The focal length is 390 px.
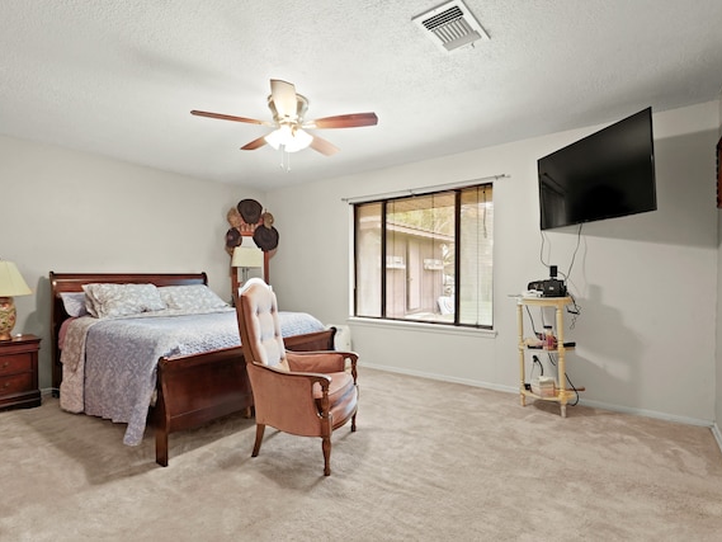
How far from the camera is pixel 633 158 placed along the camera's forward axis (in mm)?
2601

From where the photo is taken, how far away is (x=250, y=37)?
2139 millimetres

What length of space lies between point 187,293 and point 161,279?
1.73ft

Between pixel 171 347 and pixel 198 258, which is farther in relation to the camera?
pixel 198 258

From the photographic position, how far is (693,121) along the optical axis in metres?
2.96

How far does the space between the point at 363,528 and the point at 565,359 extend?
2.51 meters

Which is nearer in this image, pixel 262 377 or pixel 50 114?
pixel 262 377

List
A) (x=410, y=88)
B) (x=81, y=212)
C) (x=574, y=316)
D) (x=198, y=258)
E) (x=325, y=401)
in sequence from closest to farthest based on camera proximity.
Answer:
1. (x=325, y=401)
2. (x=410, y=88)
3. (x=574, y=316)
4. (x=81, y=212)
5. (x=198, y=258)

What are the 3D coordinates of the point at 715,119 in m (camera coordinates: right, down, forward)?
(2.62, -1.12, 2.88)

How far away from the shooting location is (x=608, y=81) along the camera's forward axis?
264 centimetres

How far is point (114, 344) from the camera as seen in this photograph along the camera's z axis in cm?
288

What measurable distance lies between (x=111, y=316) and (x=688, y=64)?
471cm

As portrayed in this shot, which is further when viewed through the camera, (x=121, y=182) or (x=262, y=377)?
(x=121, y=182)

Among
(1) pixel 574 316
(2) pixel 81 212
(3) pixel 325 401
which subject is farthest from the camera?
(2) pixel 81 212

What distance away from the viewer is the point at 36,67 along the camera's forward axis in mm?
2464

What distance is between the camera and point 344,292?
16.7 ft

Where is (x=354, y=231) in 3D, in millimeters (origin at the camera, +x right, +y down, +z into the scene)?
(-86, -518, 5141)

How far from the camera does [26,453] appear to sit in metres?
2.50

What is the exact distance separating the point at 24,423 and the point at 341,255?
11.2ft

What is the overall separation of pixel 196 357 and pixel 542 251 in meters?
3.07

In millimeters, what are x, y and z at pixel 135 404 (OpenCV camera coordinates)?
(-1460, 860, 2530)

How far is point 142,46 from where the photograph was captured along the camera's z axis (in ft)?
7.30

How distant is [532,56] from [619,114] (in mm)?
1361
